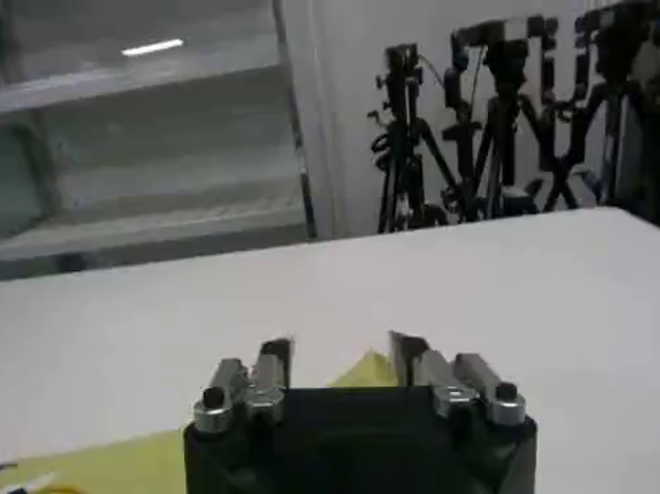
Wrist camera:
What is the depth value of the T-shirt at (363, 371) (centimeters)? 34.7
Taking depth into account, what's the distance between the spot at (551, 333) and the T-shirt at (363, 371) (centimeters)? 15.6
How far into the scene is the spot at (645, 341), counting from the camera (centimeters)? 32.7
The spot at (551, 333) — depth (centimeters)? 35.6
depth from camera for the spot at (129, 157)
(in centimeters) 145.6
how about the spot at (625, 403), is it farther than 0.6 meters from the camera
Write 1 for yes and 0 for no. 0
